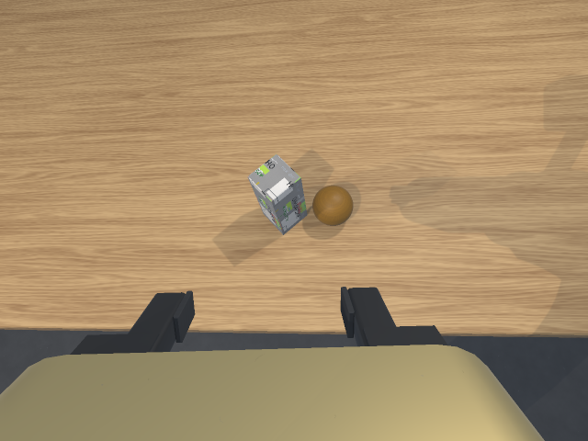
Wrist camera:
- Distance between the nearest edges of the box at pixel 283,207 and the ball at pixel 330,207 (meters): 0.009
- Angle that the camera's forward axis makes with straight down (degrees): 24
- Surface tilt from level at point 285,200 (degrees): 90
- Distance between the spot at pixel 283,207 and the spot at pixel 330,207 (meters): 0.061
